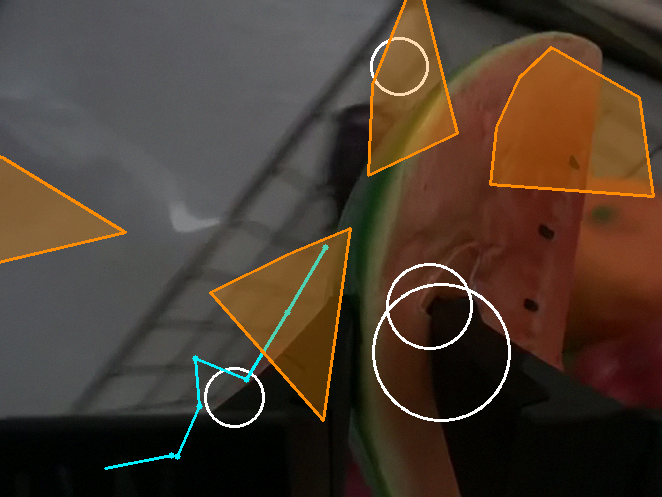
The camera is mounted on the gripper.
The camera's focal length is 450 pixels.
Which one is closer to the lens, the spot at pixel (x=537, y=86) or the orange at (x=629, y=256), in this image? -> the spot at pixel (x=537, y=86)
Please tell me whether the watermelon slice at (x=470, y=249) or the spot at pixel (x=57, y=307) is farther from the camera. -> the spot at pixel (x=57, y=307)
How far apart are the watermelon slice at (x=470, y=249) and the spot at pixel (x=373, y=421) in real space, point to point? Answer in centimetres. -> 4.4 cm
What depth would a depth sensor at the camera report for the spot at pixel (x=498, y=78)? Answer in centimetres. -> 10.5 cm
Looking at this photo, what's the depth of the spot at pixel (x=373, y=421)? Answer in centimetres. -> 9.4 cm
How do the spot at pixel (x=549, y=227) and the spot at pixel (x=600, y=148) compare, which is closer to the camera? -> the spot at pixel (x=549, y=227)
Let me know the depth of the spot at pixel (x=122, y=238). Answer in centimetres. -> 38.7 cm
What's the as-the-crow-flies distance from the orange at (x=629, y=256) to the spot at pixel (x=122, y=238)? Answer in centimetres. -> 36.5 cm
